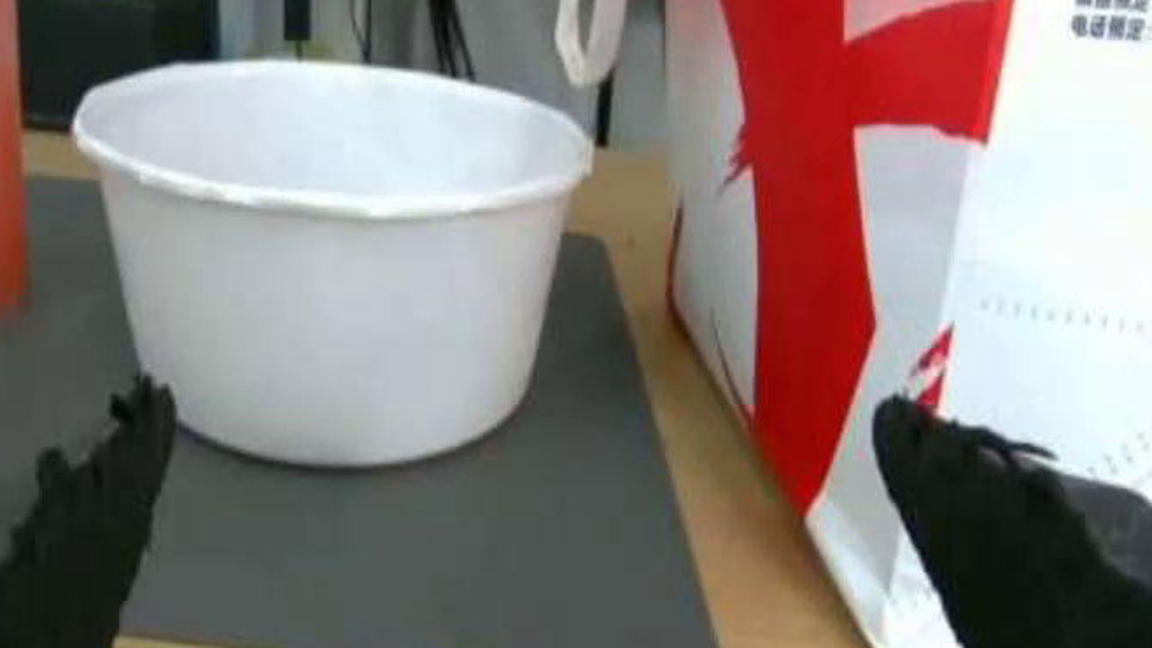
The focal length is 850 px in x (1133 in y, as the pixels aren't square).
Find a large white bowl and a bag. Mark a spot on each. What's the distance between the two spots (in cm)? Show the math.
Large white bowl: at (335, 232), depth ~ 29.9 cm
Bag: at (983, 56), depth ~ 23.4 cm
Gap across the image ~ 19.1 cm
Depth gap = 29.9 - 23.4 = 6.5 cm
Total distance = sqrt(gap across the image**2 + depth gap**2) = sqrt(19.1**2 + 6.5**2) = 20.2 cm
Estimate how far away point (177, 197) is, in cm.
30.3
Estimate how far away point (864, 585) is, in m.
0.29
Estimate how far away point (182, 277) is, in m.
0.32
